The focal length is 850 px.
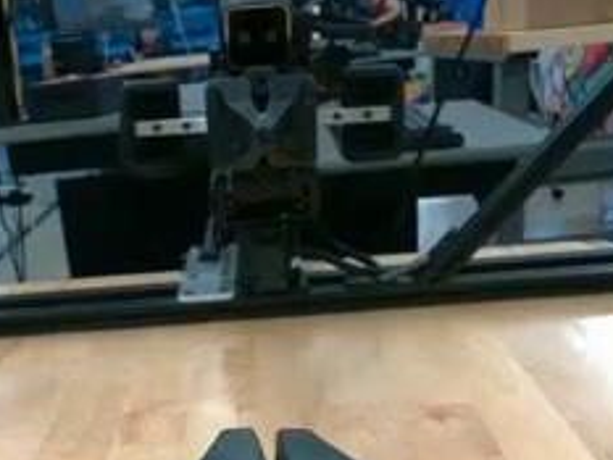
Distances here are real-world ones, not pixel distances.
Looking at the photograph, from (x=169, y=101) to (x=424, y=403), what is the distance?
0.873ft

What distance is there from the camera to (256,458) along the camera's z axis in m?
0.093

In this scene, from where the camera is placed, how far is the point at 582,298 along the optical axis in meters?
0.752

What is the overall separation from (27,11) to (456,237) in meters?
0.644

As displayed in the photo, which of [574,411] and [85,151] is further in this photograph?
[85,151]

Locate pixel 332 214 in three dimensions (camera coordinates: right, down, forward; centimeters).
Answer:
(3.2, -1.9, 118.4)

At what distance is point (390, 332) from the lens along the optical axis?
2.270 ft

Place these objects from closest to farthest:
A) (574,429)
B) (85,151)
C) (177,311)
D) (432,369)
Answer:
(574,429)
(432,369)
(177,311)
(85,151)

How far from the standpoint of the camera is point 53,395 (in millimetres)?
606

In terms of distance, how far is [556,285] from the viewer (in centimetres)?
76.4

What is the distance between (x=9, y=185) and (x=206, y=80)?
0.717 m

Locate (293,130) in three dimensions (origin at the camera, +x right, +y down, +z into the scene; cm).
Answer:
(-1.1, -6.3, 56.8)

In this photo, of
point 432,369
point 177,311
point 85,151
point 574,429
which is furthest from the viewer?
point 85,151

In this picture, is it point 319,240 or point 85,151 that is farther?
point 85,151

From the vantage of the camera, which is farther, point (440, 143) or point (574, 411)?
point (440, 143)

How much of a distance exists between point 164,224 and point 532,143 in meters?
0.698

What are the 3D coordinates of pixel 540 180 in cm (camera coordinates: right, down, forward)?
(19.3, -3.9, 75.7)

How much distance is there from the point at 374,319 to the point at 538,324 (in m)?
0.128

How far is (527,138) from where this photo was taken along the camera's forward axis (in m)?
1.220

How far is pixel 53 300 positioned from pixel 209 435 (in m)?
0.321

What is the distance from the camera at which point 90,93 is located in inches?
45.52

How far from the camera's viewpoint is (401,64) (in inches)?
23.99

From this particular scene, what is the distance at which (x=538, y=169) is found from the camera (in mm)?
755
